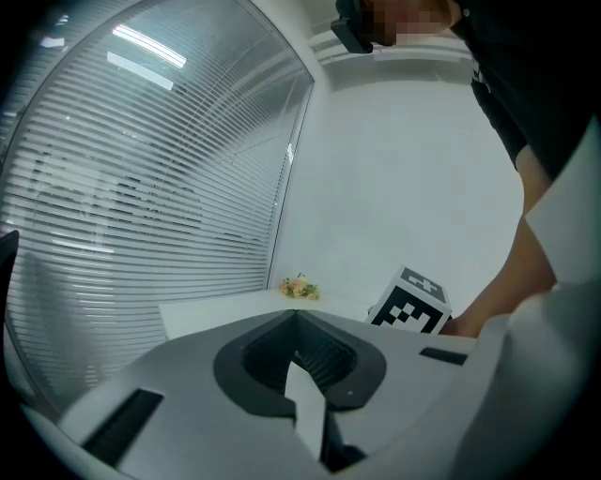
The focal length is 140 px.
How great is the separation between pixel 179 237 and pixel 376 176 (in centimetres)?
97.3

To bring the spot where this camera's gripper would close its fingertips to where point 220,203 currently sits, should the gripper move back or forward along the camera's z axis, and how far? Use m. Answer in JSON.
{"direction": "forward", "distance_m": 0.387}

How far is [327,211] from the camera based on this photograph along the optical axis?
823mm

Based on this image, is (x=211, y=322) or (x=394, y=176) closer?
(x=211, y=322)

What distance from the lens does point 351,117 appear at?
31.54 inches

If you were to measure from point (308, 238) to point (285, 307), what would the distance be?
0.442 metres

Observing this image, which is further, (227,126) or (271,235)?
(271,235)

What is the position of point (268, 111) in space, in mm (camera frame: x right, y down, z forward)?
(-169, -711, 607)

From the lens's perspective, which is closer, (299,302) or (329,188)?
(299,302)

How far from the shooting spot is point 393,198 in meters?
0.677

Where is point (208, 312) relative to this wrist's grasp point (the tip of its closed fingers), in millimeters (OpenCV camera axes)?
(-289, 172, 256)

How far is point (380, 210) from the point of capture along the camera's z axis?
2.307ft

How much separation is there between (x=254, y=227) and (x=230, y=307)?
1.245ft

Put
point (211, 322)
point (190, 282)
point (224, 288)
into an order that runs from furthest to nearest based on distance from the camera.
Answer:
point (224, 288) > point (190, 282) > point (211, 322)

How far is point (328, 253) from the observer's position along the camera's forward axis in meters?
0.803

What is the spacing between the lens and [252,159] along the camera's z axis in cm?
59.6

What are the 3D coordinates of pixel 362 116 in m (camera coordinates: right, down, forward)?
(0.459, -0.889, 0.771)

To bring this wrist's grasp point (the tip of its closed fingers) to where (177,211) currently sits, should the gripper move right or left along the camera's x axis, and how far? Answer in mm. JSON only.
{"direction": "left", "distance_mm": 396}

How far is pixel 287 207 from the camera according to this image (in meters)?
0.919

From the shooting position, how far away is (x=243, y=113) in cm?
49.2

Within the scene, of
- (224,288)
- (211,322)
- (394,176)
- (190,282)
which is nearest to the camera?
(211,322)

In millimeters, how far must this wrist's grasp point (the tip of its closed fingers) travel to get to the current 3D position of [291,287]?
636

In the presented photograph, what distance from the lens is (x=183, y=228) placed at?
39.0cm

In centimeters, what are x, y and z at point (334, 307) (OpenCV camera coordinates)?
(16.4, 30.8, 60.4)

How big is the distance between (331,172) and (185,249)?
86.1cm

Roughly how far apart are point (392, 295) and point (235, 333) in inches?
5.25

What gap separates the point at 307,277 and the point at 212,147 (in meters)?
0.798
